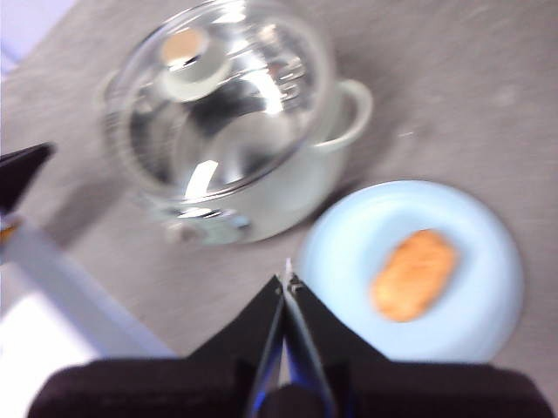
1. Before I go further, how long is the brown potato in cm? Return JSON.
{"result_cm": 8.8}
